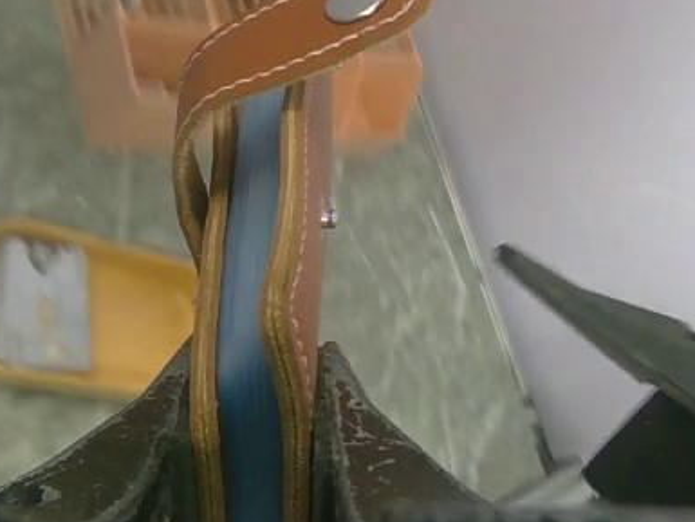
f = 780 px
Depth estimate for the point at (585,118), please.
824 millimetres.
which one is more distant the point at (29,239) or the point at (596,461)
The point at (29,239).
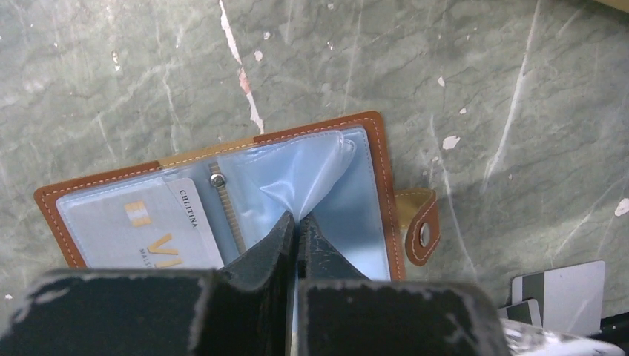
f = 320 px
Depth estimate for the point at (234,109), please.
141 millimetres.
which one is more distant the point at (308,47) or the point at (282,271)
The point at (308,47).
